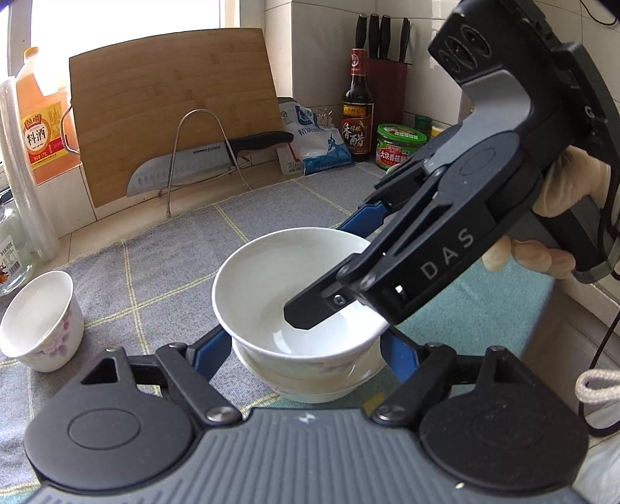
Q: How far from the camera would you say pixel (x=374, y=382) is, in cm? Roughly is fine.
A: 21
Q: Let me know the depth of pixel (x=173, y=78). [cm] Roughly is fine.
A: 35
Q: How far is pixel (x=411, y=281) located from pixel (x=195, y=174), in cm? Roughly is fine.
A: 42
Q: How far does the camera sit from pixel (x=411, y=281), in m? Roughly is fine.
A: 0.08
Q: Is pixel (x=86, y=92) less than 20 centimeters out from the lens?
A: no
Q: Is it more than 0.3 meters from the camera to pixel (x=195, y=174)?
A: yes
